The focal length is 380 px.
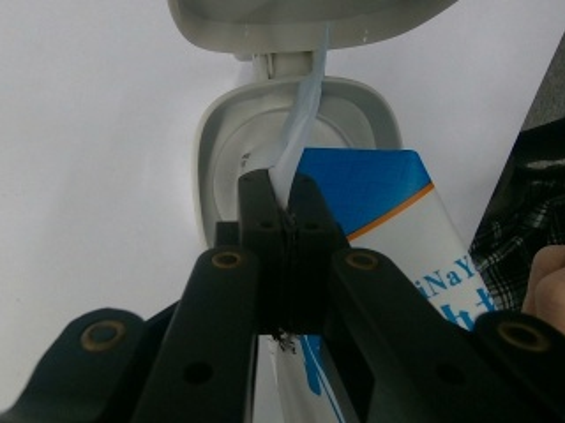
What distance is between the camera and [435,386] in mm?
53

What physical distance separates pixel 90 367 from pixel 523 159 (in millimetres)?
463

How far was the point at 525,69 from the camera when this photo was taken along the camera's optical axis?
0.261m

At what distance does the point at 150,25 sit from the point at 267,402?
239mm

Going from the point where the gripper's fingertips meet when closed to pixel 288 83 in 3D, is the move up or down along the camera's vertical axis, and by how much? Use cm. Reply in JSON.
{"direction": "up", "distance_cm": 4.0}

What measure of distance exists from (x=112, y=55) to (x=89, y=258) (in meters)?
0.118

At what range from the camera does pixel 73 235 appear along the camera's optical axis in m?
0.213

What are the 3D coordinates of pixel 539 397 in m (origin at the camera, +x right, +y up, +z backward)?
(0.034, -0.025, -0.055)

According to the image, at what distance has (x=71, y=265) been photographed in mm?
214

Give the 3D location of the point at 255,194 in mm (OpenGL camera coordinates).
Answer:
(-8, 5, -103)

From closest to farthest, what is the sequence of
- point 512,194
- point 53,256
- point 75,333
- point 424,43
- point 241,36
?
point 75,333 < point 241,36 < point 53,256 < point 424,43 < point 512,194

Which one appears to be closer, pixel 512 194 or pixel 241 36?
pixel 241 36

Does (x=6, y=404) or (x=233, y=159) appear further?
(x=6, y=404)

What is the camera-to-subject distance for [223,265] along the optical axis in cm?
7.7

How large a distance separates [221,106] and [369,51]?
5.95 inches

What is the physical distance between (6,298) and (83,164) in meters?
0.091

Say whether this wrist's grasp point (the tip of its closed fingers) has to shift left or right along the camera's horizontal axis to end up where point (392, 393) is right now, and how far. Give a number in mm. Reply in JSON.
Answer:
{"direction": "right", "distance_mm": 17}

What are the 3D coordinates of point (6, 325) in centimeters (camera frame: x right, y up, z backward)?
(-16.2, -6.7, -20.9)

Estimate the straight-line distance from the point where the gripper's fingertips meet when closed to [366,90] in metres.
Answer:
0.055

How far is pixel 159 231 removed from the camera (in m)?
0.223

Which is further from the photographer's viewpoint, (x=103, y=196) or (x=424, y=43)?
(x=424, y=43)

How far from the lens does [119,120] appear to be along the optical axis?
0.698ft

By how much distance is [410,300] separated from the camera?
0.229 ft

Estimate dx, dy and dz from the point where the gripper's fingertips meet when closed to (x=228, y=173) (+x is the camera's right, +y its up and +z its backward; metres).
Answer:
(-0.020, 0.016, -0.031)

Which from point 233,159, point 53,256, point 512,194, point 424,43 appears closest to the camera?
point 233,159

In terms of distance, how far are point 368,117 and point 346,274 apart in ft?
0.286

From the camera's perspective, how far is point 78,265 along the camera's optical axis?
0.215 meters
